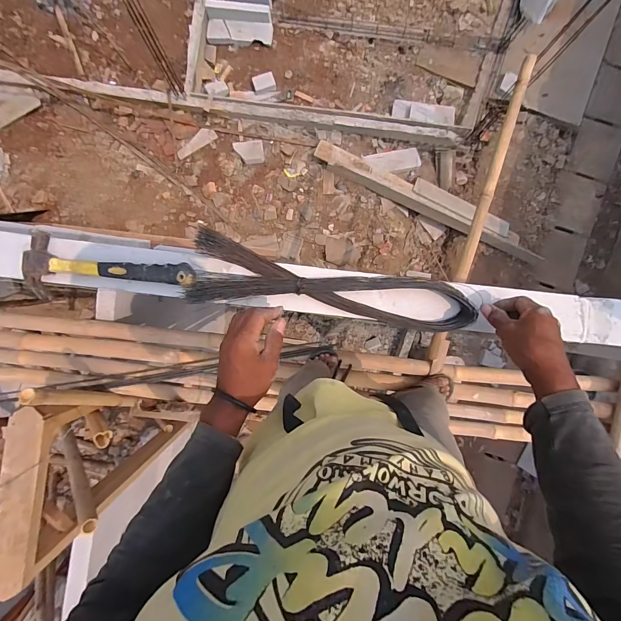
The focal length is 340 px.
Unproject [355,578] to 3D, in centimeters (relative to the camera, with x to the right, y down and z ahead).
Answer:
(2.4, 14.4, 19.1)

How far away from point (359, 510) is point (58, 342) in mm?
1512

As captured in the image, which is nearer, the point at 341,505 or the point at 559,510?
the point at 341,505

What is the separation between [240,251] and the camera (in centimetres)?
53.1

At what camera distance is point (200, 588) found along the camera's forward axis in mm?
183

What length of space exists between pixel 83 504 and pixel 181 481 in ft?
4.813

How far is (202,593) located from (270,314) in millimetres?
295

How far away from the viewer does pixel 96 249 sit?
538 mm

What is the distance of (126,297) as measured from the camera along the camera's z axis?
149.7 centimetres

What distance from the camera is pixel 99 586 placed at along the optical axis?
32.0 centimetres

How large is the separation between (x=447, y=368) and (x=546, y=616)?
1.198 meters

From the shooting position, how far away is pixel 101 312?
4.670 feet

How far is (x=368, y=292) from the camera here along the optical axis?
1.788ft

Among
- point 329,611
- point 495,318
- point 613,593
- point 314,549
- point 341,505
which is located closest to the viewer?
point 329,611

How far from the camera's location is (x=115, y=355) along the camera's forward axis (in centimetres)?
140.4

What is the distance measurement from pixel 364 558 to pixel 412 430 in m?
0.292

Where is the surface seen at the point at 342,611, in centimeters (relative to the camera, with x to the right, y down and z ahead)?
(1.6, 14.7, 17.4)

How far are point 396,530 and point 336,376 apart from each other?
108.4 cm

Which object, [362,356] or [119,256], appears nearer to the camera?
[119,256]

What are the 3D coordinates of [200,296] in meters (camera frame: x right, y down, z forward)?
(-0.167, -0.022, 0.522)

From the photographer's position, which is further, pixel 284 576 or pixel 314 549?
pixel 314 549

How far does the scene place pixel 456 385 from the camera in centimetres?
132.6

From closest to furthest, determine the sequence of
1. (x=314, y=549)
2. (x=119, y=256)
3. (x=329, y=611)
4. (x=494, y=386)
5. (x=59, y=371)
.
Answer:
(x=329, y=611), (x=314, y=549), (x=119, y=256), (x=494, y=386), (x=59, y=371)
